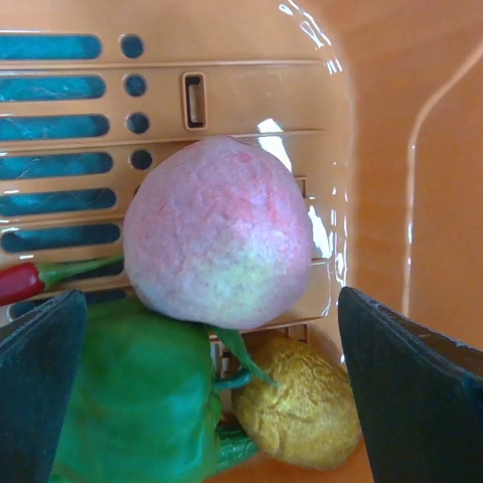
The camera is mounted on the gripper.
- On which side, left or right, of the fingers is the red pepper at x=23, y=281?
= left
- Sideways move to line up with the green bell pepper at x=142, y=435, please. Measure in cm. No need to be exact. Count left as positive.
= 2
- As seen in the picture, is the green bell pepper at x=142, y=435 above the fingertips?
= no
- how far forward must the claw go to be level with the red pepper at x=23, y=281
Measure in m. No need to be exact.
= 0.02
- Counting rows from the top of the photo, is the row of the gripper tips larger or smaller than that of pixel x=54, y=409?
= smaller
